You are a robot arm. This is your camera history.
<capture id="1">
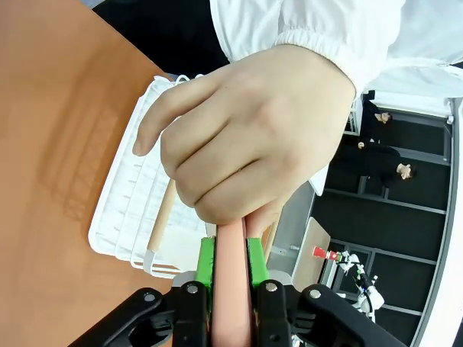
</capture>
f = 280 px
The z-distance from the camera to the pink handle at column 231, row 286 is 106 mm.
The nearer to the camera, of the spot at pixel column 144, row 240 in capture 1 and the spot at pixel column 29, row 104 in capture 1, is the spot at pixel column 29, row 104 in capture 1.
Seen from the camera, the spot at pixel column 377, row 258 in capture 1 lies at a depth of 3888 mm.
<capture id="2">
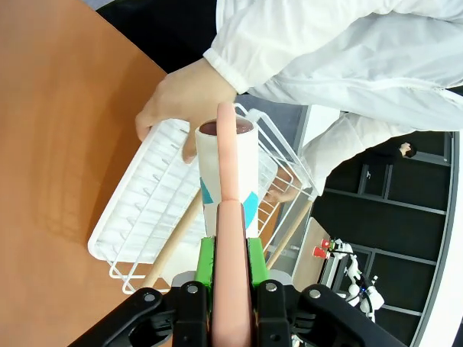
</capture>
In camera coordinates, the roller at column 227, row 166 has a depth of 155 mm.
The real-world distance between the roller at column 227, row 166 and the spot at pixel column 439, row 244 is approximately 4638 mm.
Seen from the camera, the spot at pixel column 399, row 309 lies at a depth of 3412 mm.
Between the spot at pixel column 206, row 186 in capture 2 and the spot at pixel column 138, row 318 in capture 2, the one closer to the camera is the spot at pixel column 138, row 318 in capture 2.
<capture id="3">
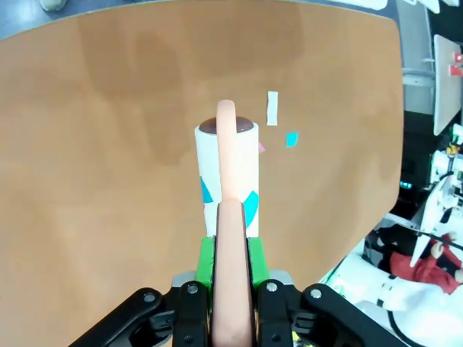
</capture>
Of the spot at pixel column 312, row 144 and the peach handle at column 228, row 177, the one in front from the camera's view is the peach handle at column 228, row 177.
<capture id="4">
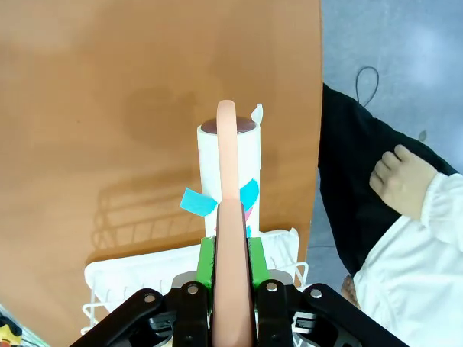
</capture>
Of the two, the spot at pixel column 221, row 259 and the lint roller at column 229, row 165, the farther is the lint roller at column 229, row 165.
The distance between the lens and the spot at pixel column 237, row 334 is 89 mm.
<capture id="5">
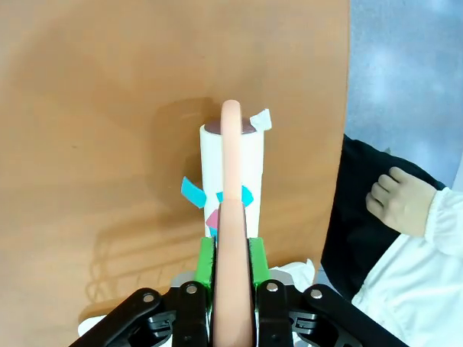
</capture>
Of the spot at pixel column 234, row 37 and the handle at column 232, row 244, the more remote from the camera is the spot at pixel column 234, row 37.
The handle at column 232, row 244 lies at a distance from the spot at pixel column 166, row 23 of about 154 mm.
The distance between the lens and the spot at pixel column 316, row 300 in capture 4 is 94 mm.
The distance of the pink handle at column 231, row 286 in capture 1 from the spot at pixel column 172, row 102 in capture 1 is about 123 mm.
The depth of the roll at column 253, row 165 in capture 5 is 182 mm.
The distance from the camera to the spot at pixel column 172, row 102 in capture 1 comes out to 176 mm.
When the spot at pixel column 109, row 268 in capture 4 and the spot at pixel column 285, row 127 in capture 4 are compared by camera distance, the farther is the spot at pixel column 109, row 268 in capture 4.
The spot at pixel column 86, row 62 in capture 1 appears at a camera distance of 337 mm.
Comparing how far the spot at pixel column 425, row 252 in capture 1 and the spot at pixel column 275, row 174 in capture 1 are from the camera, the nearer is the spot at pixel column 275, row 174 in capture 1.
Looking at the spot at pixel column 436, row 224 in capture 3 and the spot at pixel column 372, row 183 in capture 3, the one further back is the spot at pixel column 436, row 224 in capture 3.
